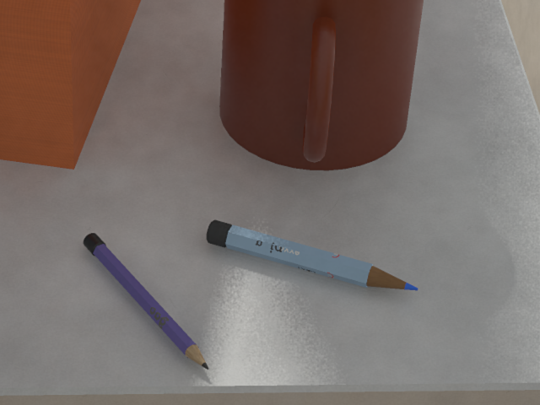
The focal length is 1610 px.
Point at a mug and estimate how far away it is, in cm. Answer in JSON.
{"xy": [321, 46], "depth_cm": 66.5}
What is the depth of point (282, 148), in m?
0.729
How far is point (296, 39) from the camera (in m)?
0.691
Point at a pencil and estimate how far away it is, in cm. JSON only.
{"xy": [144, 299], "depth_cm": 65.0}
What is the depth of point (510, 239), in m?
0.703
